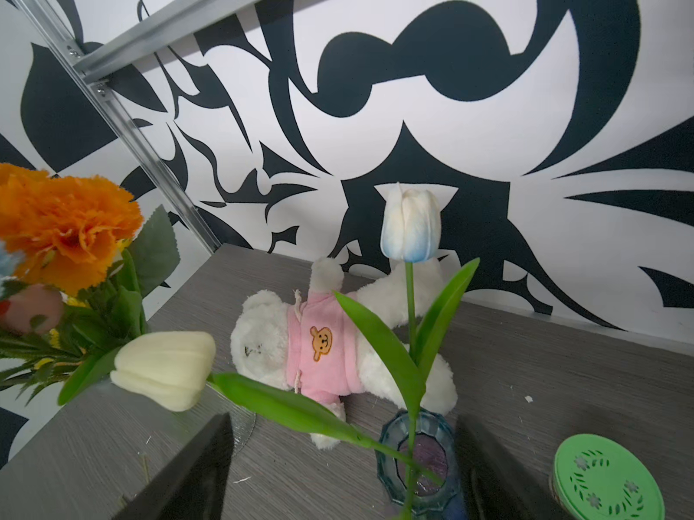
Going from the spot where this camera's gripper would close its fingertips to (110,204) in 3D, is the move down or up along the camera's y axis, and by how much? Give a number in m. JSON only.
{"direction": "up", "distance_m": 0.084}

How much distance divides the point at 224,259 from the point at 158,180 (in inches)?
8.55

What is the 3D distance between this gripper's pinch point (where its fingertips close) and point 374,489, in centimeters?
28.4

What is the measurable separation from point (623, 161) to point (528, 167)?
75 mm

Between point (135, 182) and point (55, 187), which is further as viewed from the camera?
point (135, 182)

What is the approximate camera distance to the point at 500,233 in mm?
362

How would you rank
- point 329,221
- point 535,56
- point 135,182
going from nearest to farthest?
point 535,56 < point 329,221 < point 135,182

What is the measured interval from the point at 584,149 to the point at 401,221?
225 mm

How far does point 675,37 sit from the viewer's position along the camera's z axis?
198 mm

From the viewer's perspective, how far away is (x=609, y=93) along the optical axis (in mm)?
233

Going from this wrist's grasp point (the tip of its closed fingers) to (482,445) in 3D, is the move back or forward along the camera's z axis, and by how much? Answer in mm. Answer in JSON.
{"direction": "back", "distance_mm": 20}

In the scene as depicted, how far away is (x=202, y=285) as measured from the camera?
2.217 ft

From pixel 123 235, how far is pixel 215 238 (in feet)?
2.088

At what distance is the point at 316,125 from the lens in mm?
399

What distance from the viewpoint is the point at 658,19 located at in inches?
7.73

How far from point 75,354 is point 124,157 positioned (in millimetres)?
543

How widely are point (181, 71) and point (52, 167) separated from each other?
1.061 ft

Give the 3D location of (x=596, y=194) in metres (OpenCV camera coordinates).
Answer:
(0.249, -0.061, 0.282)

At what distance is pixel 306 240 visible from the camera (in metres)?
0.592

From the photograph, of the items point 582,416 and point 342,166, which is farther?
point 342,166

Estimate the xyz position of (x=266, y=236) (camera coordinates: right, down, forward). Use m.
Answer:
(-0.181, -0.048, 0.659)

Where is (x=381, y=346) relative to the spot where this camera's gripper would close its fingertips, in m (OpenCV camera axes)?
(0.019, 0.002, 0.094)

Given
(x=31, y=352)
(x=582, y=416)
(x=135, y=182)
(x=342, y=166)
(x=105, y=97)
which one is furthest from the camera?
(x=135, y=182)

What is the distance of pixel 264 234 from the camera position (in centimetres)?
65.5

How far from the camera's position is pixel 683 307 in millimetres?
304

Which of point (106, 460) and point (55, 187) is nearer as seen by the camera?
point (55, 187)

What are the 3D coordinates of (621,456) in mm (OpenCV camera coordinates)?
(227, 151, 232)
